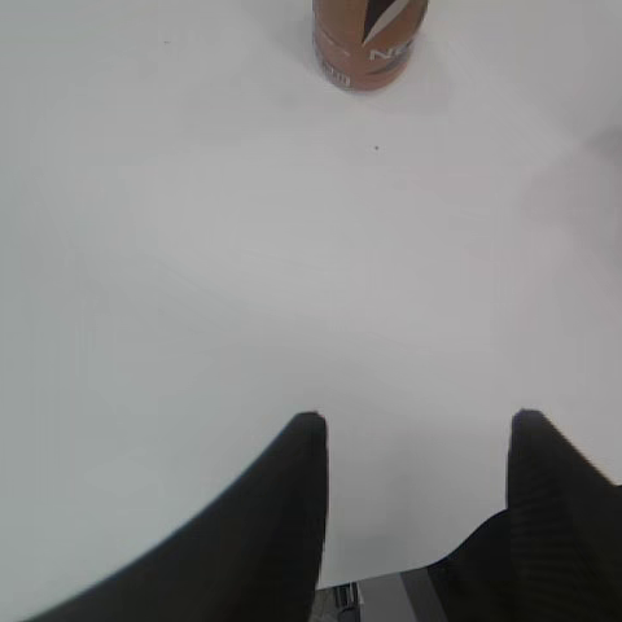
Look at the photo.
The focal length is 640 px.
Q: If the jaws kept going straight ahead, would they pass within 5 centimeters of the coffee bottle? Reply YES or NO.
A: NO
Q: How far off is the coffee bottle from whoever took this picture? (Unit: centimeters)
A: 30.9
